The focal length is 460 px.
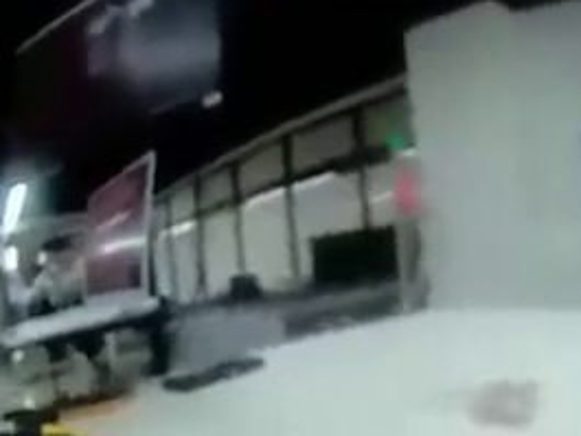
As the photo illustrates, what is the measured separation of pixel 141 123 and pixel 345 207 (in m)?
3.61

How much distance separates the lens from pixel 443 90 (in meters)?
3.00

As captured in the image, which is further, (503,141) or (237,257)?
(237,257)

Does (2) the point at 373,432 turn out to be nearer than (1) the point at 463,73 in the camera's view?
Yes

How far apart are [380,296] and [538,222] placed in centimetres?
110.0

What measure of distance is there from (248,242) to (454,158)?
8.851 feet

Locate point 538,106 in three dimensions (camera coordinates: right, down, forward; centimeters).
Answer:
(151.2, -81.1, 265.5)

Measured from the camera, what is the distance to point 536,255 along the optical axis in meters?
2.55

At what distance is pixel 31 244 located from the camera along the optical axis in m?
4.54

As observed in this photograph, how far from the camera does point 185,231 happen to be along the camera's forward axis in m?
5.71

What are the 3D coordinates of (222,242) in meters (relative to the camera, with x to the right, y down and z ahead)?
(-0.777, 0.250, 5.315)

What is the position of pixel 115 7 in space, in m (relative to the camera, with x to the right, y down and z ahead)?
(-0.357, -0.429, 0.806)

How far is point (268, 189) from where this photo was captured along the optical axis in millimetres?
4915

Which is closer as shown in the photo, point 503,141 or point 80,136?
point 80,136

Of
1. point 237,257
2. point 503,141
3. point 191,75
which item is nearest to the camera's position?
point 191,75

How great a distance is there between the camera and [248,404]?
0.52 meters

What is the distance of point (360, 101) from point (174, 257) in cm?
303.1

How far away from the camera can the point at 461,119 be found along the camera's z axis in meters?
2.91

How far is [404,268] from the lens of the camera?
116.09 inches

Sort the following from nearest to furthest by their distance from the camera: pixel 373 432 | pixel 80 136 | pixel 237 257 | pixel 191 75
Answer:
pixel 373 432, pixel 191 75, pixel 80 136, pixel 237 257

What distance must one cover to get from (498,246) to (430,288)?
1.788 feet

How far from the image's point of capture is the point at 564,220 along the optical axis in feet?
8.20

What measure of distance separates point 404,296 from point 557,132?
57.99 inches
